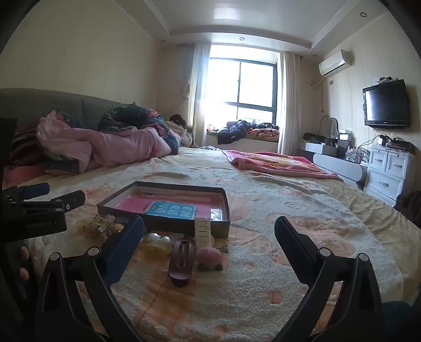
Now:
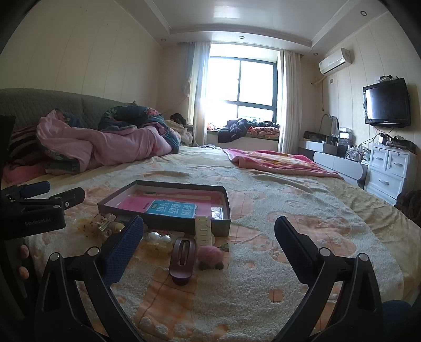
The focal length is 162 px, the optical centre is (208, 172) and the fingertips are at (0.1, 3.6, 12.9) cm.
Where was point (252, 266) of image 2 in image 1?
[252, 267]
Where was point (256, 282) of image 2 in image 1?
[255, 284]
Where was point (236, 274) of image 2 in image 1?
[236, 275]
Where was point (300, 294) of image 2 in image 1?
[299, 295]
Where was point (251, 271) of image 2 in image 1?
[250, 272]
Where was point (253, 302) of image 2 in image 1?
[252, 303]
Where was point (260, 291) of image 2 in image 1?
[260, 293]
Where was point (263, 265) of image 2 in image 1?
[262, 266]
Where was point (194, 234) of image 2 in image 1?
[193, 235]
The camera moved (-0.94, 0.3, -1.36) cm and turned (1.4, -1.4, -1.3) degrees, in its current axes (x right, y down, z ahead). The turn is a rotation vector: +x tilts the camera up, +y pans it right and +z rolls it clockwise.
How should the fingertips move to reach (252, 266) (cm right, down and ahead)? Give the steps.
Same point in image 1: (252, 267)
Lens distortion: too large to triangulate
Estimated depth ≈ 21.7 cm
Right of the camera ≈ 7.0 cm
Down from the camera ≈ 14.6 cm
From the fingertips = (right, down, depth) − fingertips = (7.0, 14.6, 21.7) − (0.1, 3.6, 12.9) = (6.9, 11.0, 8.8) cm
Between the fingers? no
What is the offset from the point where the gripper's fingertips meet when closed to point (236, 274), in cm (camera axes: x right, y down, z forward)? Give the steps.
Same point in image 1: (236, 275)
Lens distortion: too large to triangulate
Estimated depth ≈ 19.9 cm
Right of the camera ≈ 4.1 cm
Down from the camera ≈ 14.7 cm
From the fingertips = (right, down, depth) − fingertips = (4.1, 14.7, 19.9) − (0.1, 3.6, 12.9) = (4.0, 11.1, 7.0) cm
Between the fingers? no
